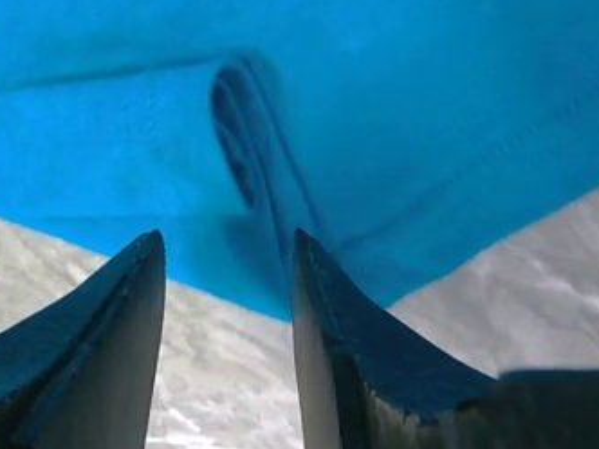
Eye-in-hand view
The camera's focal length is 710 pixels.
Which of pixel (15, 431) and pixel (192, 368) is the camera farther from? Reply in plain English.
My answer is pixel (192, 368).
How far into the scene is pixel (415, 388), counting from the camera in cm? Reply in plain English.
7.3 cm, roughly.
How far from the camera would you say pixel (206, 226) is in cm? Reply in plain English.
16.9 cm from the camera.
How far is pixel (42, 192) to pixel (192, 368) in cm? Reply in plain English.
Estimated: 8.0 cm.
